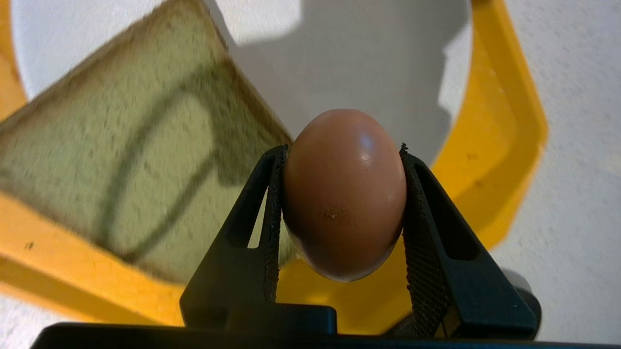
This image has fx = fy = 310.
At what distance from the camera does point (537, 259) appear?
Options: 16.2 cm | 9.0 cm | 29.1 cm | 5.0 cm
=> 29.1 cm
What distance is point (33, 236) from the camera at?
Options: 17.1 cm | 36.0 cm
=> 17.1 cm
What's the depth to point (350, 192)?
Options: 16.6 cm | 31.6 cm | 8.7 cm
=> 8.7 cm
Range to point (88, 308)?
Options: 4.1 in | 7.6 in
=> 7.6 in
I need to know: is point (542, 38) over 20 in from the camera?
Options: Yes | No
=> No
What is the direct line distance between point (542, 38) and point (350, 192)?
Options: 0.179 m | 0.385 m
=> 0.179 m
